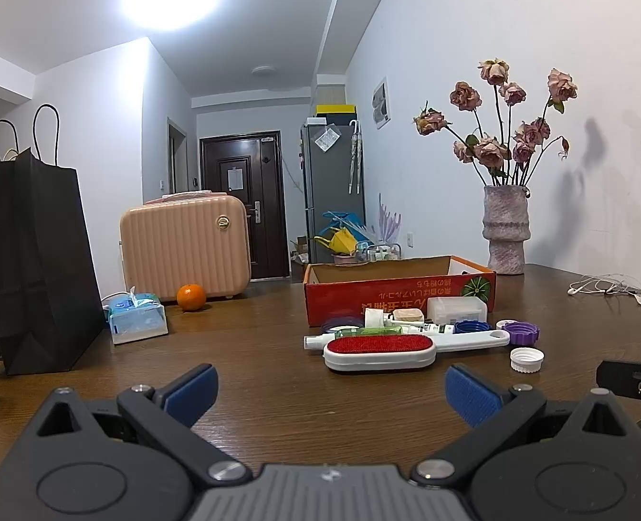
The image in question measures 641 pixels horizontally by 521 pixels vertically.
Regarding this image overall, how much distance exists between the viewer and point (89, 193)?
8.551 ft

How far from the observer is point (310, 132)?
10.688ft

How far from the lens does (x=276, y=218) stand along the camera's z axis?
5.020m

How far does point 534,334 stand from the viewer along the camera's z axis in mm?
395

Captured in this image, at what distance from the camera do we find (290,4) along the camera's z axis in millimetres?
2419

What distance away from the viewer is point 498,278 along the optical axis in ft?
2.678

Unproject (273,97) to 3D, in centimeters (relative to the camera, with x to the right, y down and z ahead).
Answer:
(-65.9, -226.2, 456.9)

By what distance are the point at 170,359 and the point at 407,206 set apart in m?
1.993

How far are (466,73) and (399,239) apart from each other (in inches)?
52.43

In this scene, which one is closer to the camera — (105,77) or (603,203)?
(603,203)

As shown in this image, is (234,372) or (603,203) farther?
(603,203)

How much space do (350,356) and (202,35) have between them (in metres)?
3.465

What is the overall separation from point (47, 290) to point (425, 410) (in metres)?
0.502

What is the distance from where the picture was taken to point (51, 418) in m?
0.068

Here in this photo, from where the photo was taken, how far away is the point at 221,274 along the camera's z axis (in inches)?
30.67

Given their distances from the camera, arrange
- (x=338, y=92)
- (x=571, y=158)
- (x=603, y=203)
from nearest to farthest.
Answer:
(x=603, y=203) → (x=571, y=158) → (x=338, y=92)

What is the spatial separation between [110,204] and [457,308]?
9.847ft

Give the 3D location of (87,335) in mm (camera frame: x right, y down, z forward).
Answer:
(-404, 124, 512)

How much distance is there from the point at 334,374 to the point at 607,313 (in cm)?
49.7

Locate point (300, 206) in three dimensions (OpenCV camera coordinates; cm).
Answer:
(-28.4, -76.0, 499.3)

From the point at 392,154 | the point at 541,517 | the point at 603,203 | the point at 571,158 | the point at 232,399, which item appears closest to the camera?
the point at 541,517

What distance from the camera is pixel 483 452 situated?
0.061 metres

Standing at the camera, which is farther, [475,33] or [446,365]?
[475,33]
